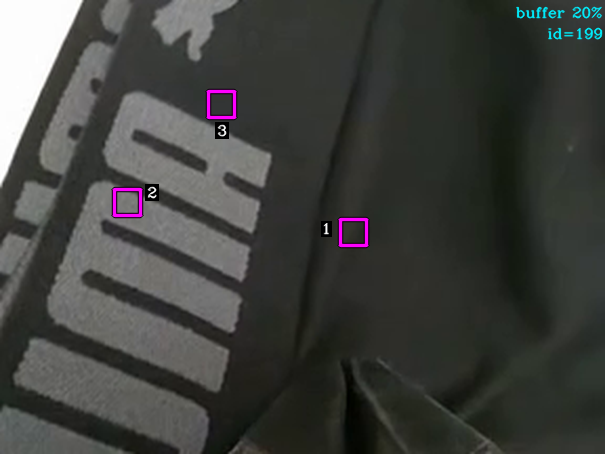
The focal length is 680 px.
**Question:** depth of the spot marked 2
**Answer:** 10.9 cm

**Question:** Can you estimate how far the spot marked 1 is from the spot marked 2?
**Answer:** 4.3 cm

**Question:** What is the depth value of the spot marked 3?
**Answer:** 12.2 cm

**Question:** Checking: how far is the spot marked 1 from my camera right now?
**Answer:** 12.9 cm

